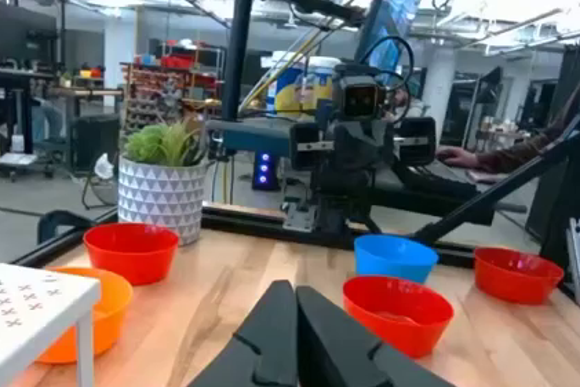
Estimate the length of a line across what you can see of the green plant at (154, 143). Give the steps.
Real span ≈ 12.4 cm
Edge pixels: (126, 143), (199, 143)
Apparent span = 199 - 126 = 73 px
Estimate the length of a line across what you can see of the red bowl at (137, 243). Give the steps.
Real span ≈ 11.7 cm
Edge pixels: (88, 254), (174, 254)
Apparent span = 174 - 88 = 86 px
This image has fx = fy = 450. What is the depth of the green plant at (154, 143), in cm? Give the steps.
Distance from the camera = focal length · real span / apparent span = 450 · 12.4 / 73 = 76.4 cm
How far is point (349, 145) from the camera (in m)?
0.696
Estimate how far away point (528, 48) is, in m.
4.037
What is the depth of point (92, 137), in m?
3.729
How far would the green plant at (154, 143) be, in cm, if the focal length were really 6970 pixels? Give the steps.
Distance from the camera = focal length · real span / apparent span = 6970 · 12.4 / 73 = 1183.9 cm
